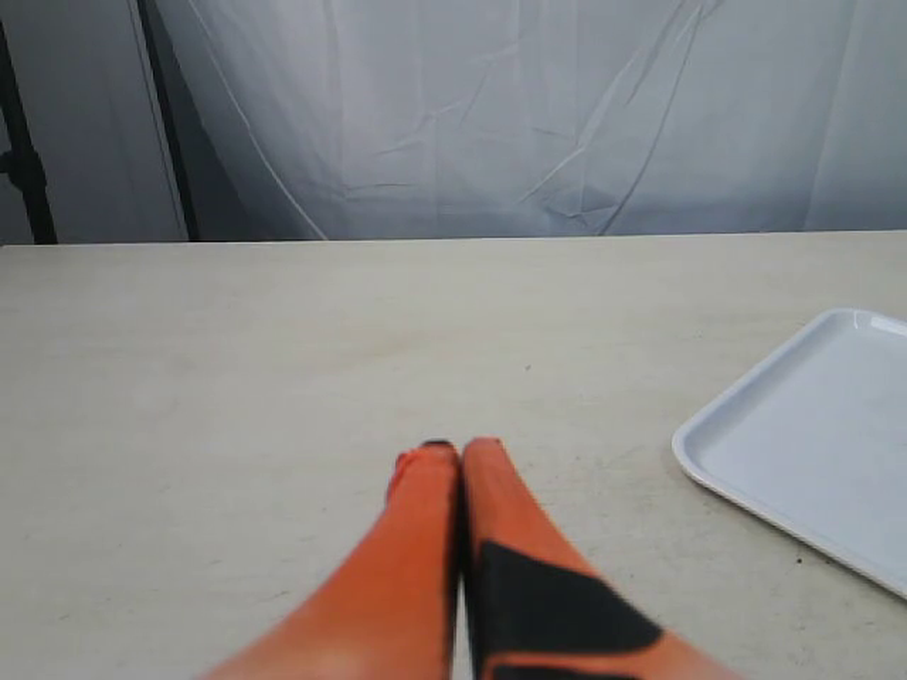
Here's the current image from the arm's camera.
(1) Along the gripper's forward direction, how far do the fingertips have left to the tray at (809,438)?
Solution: 28.1 centimeters
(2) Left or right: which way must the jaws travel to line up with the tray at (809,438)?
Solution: Right
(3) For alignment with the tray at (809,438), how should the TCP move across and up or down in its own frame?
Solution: Right by 22.2 centimeters and down by 15.8 centimeters
